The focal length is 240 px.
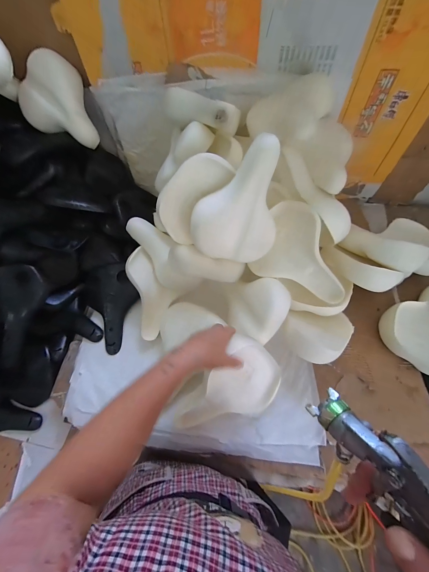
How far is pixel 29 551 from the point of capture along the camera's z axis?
184 mm

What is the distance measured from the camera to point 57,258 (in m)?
0.607

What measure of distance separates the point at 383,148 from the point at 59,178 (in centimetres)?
91.5

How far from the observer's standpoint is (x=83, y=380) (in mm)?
596

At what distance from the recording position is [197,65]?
1.948 ft

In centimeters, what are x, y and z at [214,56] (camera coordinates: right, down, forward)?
(0.0, -56.1, 57.8)

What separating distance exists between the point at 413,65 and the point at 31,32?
90.7 centimetres

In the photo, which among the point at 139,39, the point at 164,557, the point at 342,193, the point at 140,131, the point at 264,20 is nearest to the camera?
the point at 164,557

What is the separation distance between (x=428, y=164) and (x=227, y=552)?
96.3 centimetres

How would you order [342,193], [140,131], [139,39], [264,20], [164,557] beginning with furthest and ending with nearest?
[342,193] → [140,131] → [139,39] → [264,20] → [164,557]

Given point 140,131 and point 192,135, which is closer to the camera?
point 192,135

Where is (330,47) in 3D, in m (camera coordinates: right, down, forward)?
(0.255, -0.524, 0.518)

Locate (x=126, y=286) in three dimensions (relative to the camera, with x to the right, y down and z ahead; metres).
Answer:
(-0.239, 0.002, 0.641)

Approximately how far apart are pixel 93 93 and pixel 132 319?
0.633m

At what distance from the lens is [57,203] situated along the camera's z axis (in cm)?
56.0

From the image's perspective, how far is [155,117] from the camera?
0.668 metres

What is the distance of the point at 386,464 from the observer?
0.556ft

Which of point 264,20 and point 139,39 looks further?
point 139,39

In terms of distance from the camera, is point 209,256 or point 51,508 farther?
point 209,256

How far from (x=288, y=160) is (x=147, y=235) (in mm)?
387

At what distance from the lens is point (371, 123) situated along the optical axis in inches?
24.29

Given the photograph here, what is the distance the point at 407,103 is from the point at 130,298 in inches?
33.55

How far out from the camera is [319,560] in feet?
3.116
